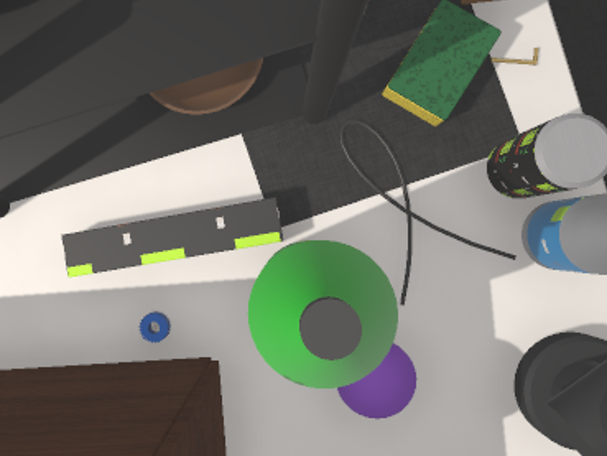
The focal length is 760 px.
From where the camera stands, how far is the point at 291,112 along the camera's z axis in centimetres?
68.5

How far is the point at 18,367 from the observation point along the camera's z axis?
2.228ft

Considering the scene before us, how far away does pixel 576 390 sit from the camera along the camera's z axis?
584 mm

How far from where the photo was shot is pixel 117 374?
615mm

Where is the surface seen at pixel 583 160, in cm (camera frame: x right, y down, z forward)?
(19.0, -4.7, 56.2)

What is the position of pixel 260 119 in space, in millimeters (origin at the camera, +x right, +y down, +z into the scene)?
(-40, -98, 684)

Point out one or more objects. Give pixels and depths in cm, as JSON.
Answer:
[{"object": "ball", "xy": [382, 387], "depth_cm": 62.3}, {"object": "box", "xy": [173, 237], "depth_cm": 64.2}, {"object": "can", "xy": [551, 157], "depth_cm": 56.2}]

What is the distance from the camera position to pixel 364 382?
0.625m

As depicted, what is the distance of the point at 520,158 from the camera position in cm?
59.7

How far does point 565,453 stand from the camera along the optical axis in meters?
0.694

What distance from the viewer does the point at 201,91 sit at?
0.678 metres
